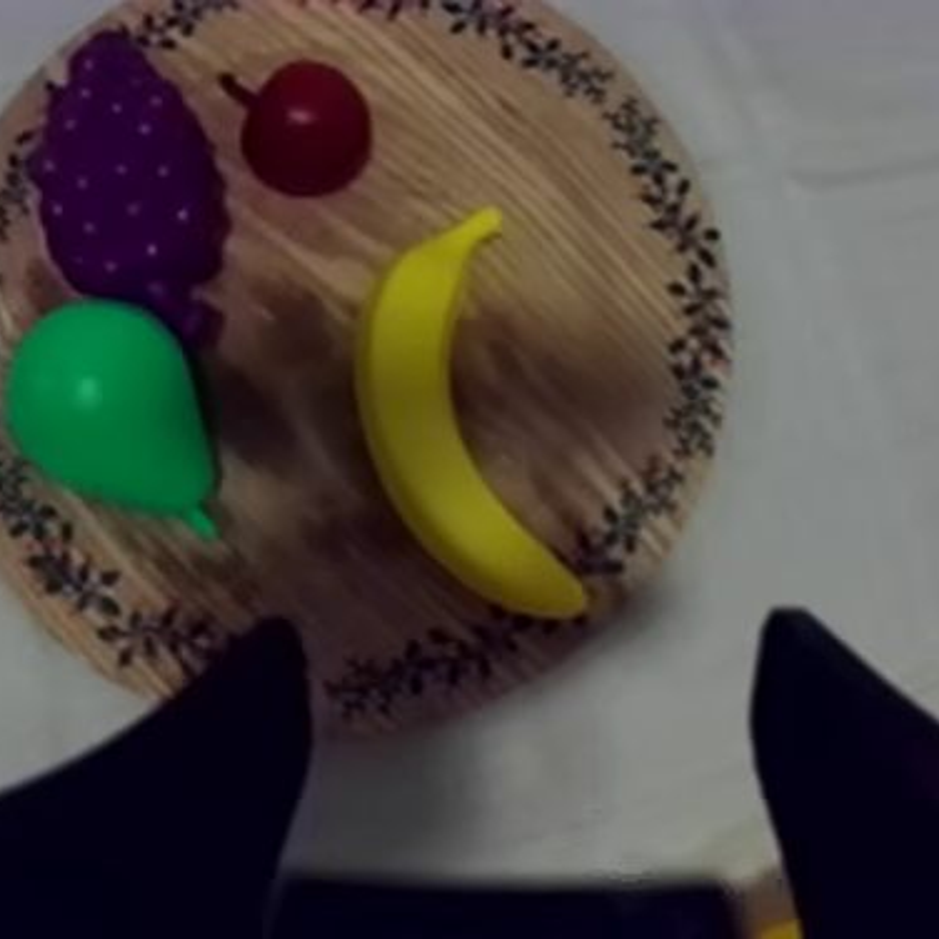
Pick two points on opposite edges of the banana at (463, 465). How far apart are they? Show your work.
True size ≈ 12.3 cm
Endpoints: (415, 247), (494, 600)
Size in pixels = √((494 − 415)² + (600 − 247)²) = 362 px
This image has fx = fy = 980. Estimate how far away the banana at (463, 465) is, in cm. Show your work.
Distance from the camera = focal length × true size / size in pixels = 980 × 12.3 / 362 = 33.3 cm
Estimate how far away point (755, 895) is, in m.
0.360
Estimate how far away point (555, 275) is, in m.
0.358
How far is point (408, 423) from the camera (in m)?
0.309
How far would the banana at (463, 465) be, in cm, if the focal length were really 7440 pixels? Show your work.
Distance from the camera = focal length × true size / size in pixels = 7440 × 12.3 / 362 = 252.8 cm
